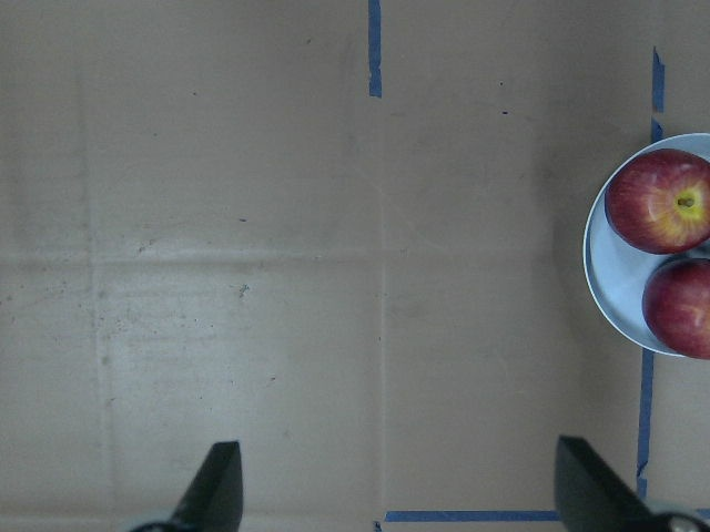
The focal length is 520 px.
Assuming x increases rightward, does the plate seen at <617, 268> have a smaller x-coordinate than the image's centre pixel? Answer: no
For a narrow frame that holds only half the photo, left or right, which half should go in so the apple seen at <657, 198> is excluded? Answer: left
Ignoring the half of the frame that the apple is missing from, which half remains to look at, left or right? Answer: right
